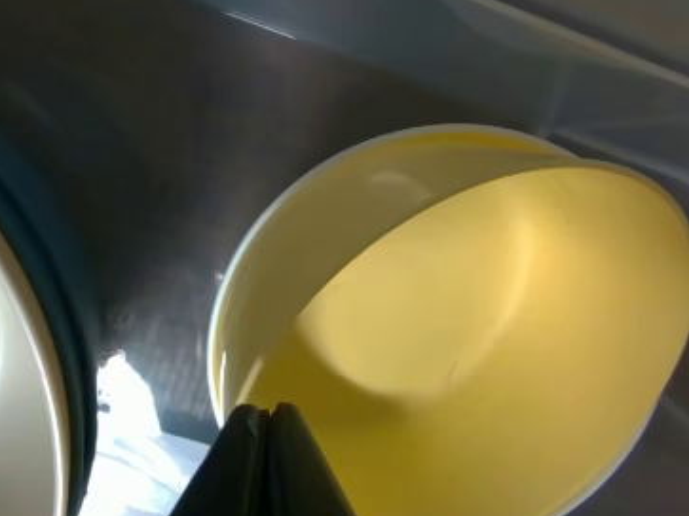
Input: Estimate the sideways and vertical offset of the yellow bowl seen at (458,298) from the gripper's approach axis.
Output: Move the gripper 5.7 centimeters right and 2.2 centimeters down.
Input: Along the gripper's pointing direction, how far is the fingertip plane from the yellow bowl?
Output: Looks like 8.3 centimeters.
